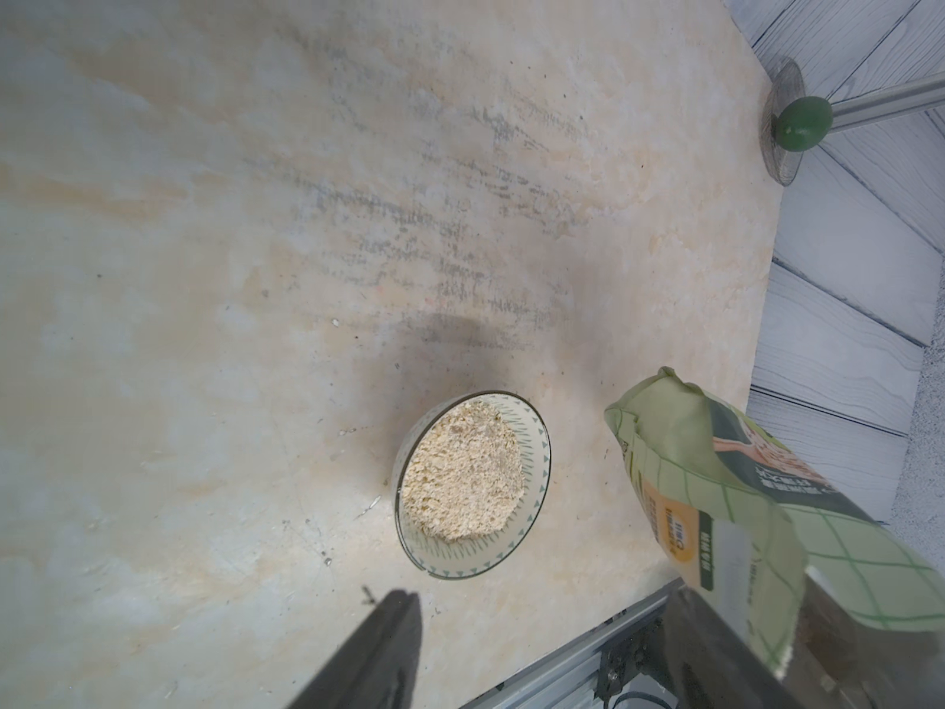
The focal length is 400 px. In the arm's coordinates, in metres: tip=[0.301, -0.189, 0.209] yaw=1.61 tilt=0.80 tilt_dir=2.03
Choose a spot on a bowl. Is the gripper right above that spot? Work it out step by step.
Bowl: at (536, 488)
Going straight down, the gripper lands at: (306, 422)
Offset right in the image ≈ 0.135 m
Offset up in the image ≈ -0.063 m
Image right, in the arm's axes = (cos(yaw), sin(yaw)) = (cos(1.61), sin(1.61)) = (-0.039, 0.999)
Image up, in the arm's axes = (-sin(yaw), cos(yaw)) = (-0.999, -0.039)
Move = offset right × image right + offset up × image up = 0.135 × (-0.039, 0.999) + (-0.063) × (-0.999, -0.039) = (0.058, 0.137) m
Goal = tip + move = (0.301, -0.189) + (0.058, 0.137) = (0.359, -0.052) m
Length of the move = √(0.058² + 0.137²) = 0.149 m
Lined up (within 0.02 m)? 0.149 ≥ 0.02, so no
